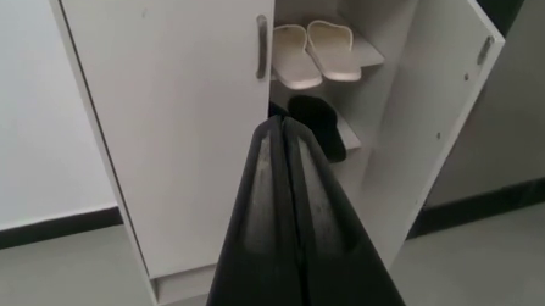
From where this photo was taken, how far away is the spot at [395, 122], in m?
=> 0.774 m
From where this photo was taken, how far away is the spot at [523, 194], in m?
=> 1.308 m
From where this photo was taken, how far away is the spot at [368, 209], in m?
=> 0.954 m
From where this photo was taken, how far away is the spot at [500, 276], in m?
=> 1.164 m
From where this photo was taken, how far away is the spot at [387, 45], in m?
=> 0.751 m
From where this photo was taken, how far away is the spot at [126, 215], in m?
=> 0.679 m
